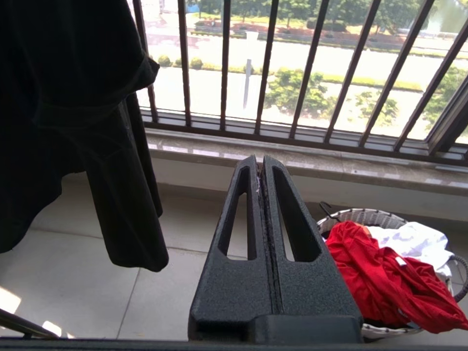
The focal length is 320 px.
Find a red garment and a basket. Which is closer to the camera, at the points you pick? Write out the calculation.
Red garment: pixel (392, 288), depth ≈ 74.2 cm
Basket: pixel (368, 217), depth ≈ 96.9 cm
Depths: 74.2 < 96.9
Answer: red garment
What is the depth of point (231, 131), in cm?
117.9
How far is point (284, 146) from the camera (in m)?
1.201
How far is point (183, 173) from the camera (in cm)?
127.7
